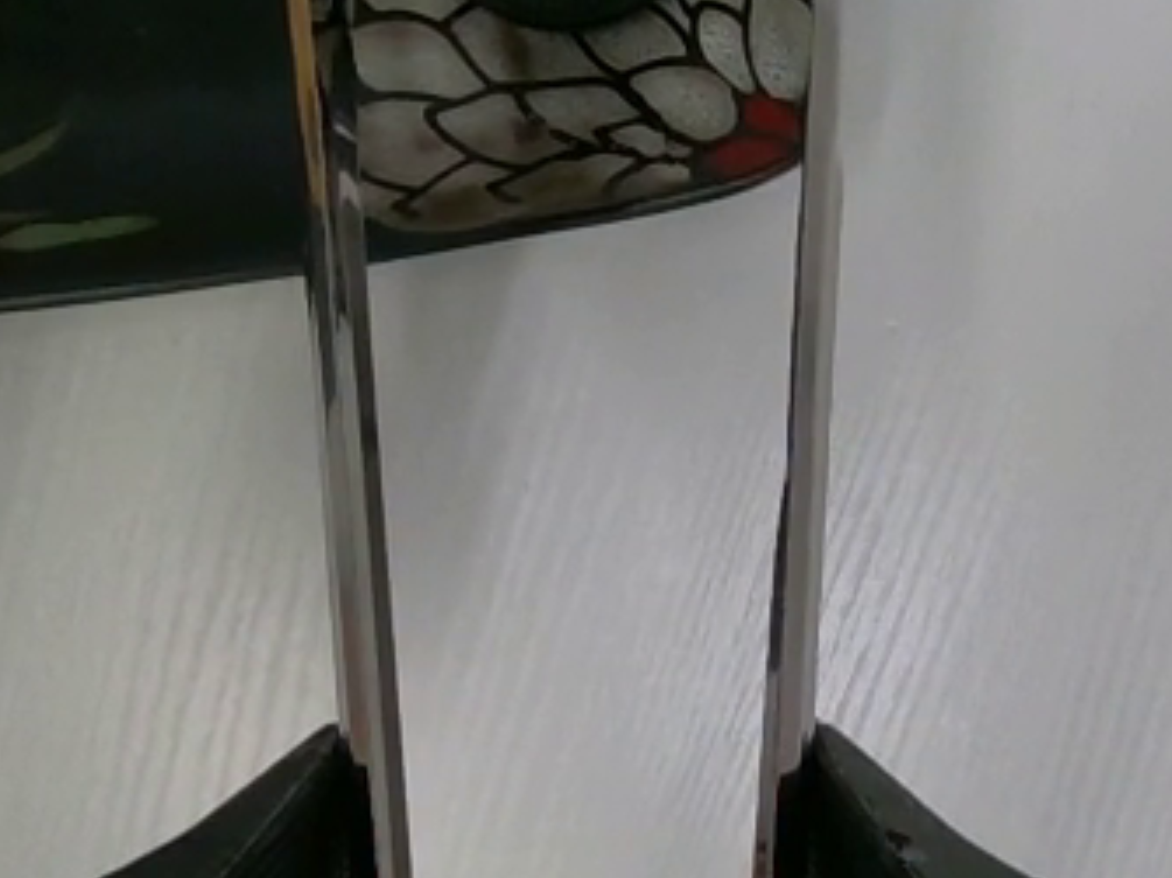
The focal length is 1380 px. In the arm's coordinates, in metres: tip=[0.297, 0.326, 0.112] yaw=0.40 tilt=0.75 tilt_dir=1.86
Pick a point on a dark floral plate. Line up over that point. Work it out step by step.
Dark floral plate: at (12, 92)
Going straight down, the gripper lands at: (521, 604)
Offset right in the picture: about -0.079 m
Offset up in the picture: about 0.082 m
Picture right, in the arm's axes = (cos(yaw), sin(yaw)) = (cos(0.40), sin(0.40)) = (0.921, 0.389)
Picture up, in the arm's axes = (-sin(yaw), cos(yaw)) = (-0.389, 0.921)
Move = offset right * picture right + offset up * picture up = -0.079 * (0.921, 0.389) + 0.082 * (-0.389, 0.921) = (-0.105, 0.045) m
New position = tip + move = (0.297, 0.326) + (-0.105, 0.045) = (0.192, 0.371) m
Length of the move = sqrt((-0.105)^2 + 0.045^2) = 0.114 m
Lined up already (within 0.02 m)? 0.114 >= 0.02, so no
